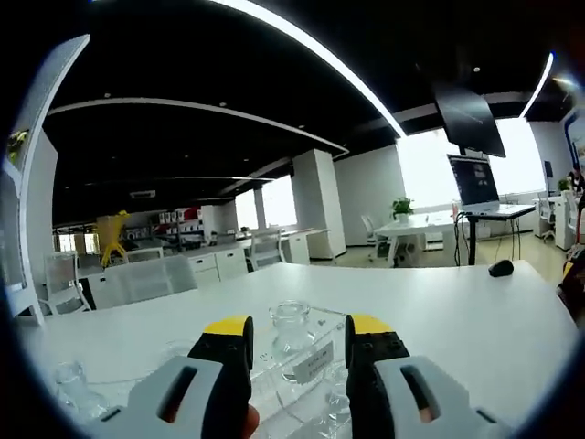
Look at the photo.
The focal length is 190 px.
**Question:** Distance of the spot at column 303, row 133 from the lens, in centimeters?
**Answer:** 350.4 cm

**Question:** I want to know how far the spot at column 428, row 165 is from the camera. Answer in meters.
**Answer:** 3.657 m

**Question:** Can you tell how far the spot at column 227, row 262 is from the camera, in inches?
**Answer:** 84.7 in

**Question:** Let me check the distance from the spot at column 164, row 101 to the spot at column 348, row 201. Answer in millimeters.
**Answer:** 4867 mm

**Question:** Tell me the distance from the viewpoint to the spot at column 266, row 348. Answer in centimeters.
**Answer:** 31.2 cm

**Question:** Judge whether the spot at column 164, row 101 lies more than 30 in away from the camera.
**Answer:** yes

